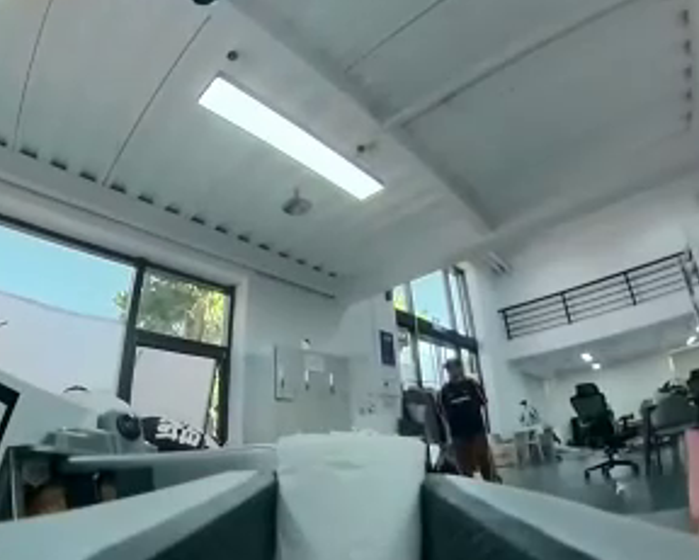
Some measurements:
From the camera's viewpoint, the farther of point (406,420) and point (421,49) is point (406,420).
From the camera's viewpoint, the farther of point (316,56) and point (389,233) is point (389,233).
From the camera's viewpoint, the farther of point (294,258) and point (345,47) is point (294,258).
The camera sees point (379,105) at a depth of 2.16 metres.
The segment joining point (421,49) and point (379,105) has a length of 0.43 metres.
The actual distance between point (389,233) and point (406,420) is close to 2.60 metres.
